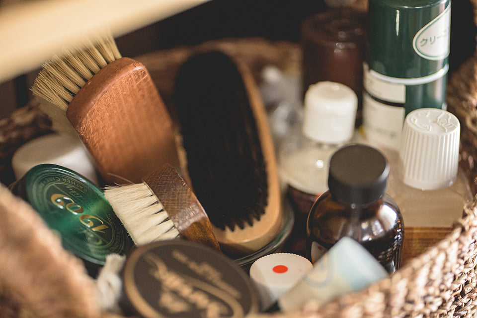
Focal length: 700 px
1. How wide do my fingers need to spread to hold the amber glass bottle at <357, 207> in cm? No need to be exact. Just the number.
5
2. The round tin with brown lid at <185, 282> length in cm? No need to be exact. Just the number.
7
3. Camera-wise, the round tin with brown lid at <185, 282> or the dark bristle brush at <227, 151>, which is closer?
round tin with brown lid
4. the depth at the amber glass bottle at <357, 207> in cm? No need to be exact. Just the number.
40
